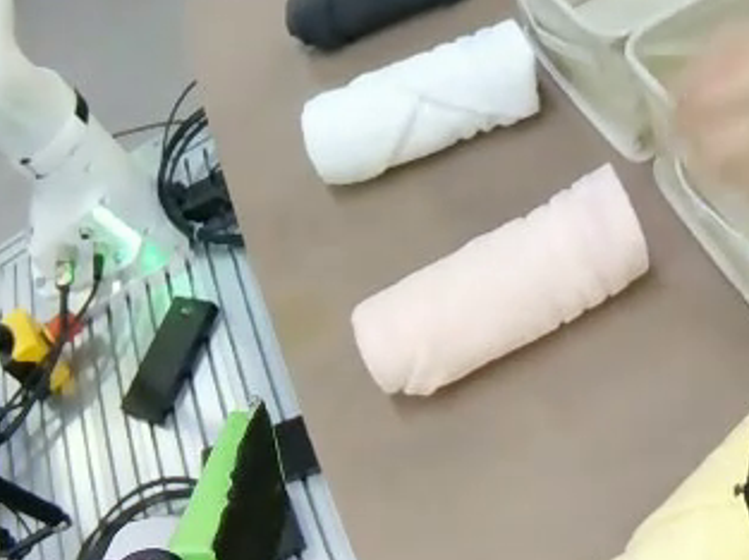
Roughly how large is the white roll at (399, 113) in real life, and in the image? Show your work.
True size: about 20.9 cm
Edges: (306, 150), (534, 61)
Size in the image = sqrt((534 - 306)^2 + (150 - 61)^2) = 245 px
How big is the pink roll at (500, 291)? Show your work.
True size: about 20.8 cm
Edges: (369, 365), (634, 217)
Size in the image = sqrt((634 - 369)^2 + (365 - 217)^2) = 304 px
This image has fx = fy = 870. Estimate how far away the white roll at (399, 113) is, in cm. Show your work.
Distance from the camera = focal length * true size / size in the image = 870 * 20.9 / 245 = 74.2 cm
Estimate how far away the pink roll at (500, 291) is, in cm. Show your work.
Distance from the camera = focal length * true size / size in the image = 870 * 20.8 / 304 = 59.5 cm
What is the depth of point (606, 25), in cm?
81.5
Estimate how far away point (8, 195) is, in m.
2.514
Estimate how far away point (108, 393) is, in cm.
90.9
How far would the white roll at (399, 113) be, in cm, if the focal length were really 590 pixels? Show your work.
Distance from the camera = focal length * true size / size in the image = 590 * 20.9 / 245 = 50.3 cm
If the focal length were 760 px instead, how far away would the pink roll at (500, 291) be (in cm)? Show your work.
Distance from the camera = focal length * true size / size in the image = 760 * 20.8 / 304 = 52.0 cm
